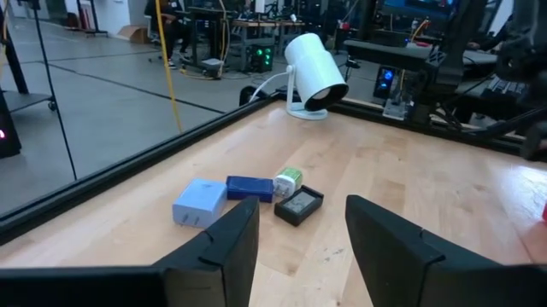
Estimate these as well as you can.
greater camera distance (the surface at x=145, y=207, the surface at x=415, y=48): the surface at x=415, y=48
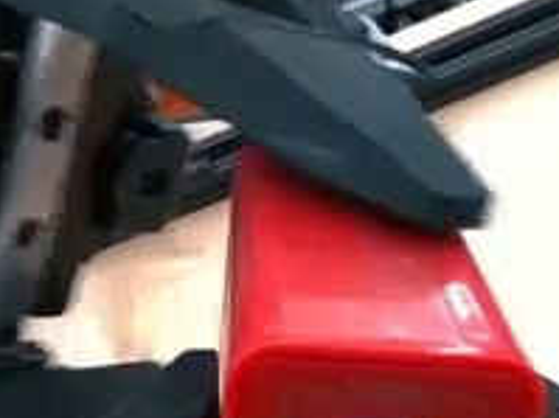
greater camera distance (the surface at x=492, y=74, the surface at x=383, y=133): the surface at x=492, y=74
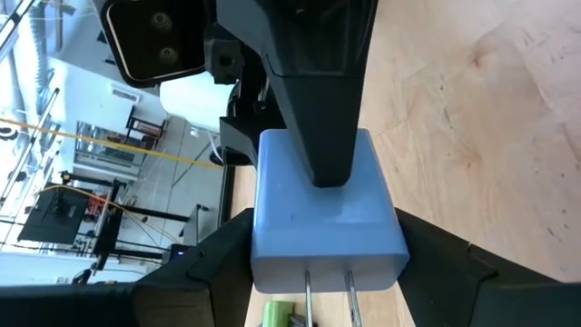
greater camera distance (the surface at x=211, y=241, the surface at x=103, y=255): the surface at x=103, y=255
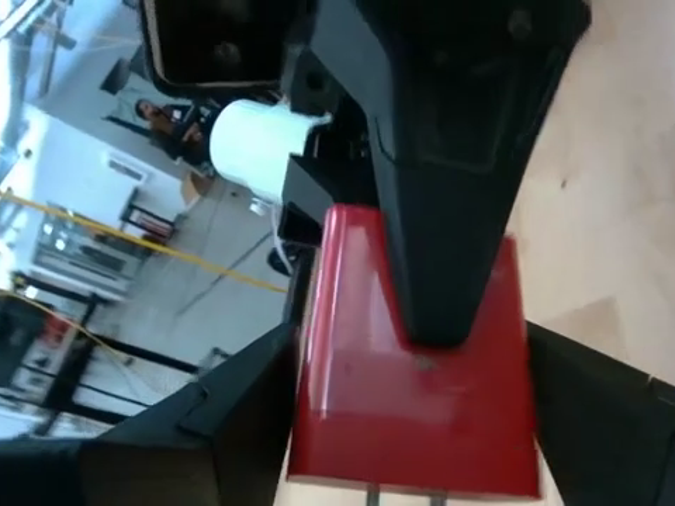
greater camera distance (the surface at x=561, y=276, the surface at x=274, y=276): the surface at x=274, y=276
